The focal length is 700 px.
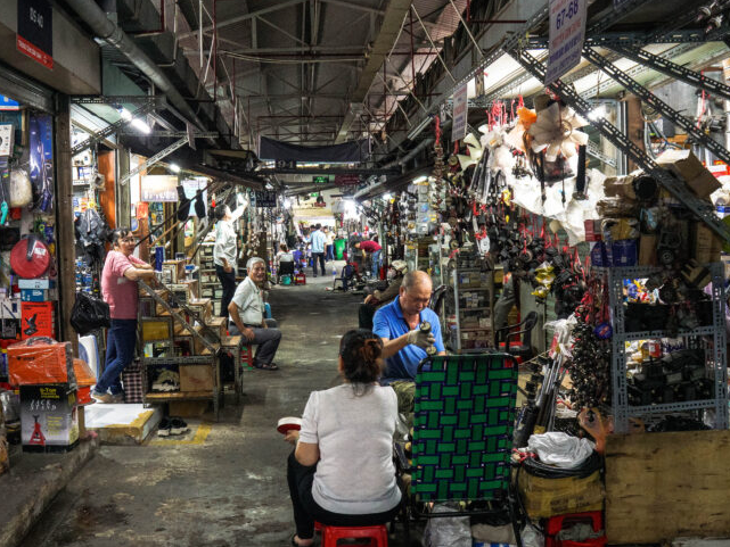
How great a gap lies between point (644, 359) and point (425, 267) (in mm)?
8243

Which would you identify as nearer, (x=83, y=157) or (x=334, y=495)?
(x=334, y=495)

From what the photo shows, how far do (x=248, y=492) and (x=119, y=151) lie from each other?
5.67m

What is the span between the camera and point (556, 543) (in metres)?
3.98

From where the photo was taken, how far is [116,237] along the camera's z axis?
7.26m

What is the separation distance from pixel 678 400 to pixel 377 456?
1.83m

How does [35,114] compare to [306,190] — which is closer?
[35,114]

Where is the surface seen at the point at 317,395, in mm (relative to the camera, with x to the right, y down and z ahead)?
(-250, 629, 3573)

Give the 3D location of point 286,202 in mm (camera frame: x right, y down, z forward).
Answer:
(-3914, -3477, 34244)

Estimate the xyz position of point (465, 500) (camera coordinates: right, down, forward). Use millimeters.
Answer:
(548, 1266, 3925)

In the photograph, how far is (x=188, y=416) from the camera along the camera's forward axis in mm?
7078

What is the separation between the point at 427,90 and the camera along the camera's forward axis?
1080 cm

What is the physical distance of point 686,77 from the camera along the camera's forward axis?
4.09 meters

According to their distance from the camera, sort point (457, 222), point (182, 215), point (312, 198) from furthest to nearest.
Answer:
point (312, 198) > point (182, 215) > point (457, 222)

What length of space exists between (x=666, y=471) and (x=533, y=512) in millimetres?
813

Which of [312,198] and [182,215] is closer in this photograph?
[182,215]

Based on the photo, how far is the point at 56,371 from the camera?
5.14m

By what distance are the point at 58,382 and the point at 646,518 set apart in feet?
13.4

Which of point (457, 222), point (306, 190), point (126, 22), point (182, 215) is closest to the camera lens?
point (126, 22)

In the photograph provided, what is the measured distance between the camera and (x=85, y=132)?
780 cm

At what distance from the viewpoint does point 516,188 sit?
20.5 feet

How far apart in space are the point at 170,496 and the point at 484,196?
13.0ft

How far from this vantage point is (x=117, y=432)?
6028 millimetres
